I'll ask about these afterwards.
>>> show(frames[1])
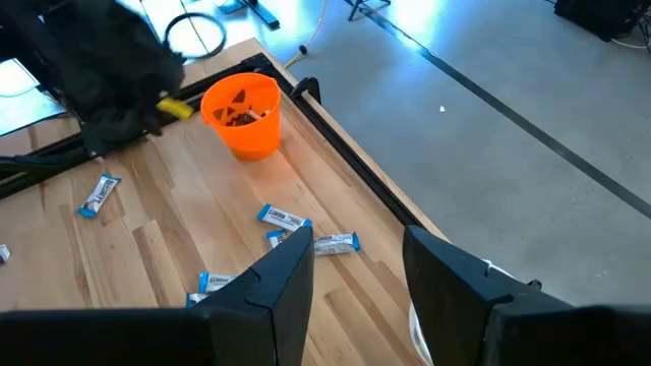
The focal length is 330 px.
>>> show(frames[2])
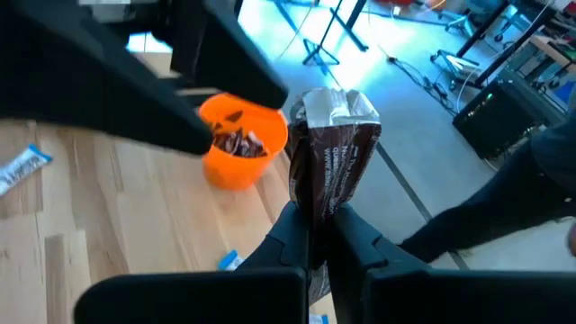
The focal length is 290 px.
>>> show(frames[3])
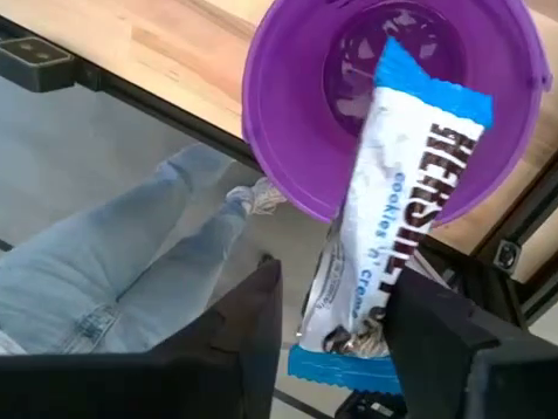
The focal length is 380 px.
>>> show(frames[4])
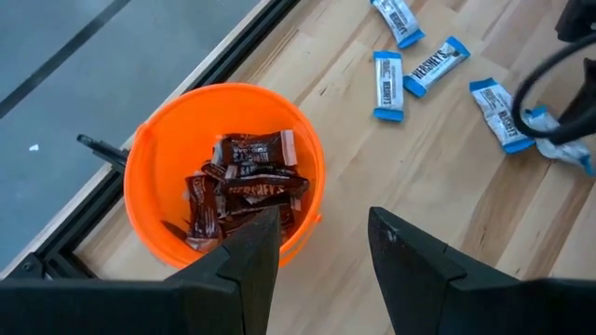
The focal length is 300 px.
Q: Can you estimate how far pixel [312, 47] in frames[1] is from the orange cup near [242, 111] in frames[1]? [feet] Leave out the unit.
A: 5.9
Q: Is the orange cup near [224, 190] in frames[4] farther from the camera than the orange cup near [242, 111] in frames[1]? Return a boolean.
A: False
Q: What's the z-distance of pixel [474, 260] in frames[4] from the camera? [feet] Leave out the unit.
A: 0.2
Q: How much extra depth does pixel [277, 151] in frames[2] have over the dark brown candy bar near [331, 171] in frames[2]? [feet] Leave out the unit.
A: 1.2
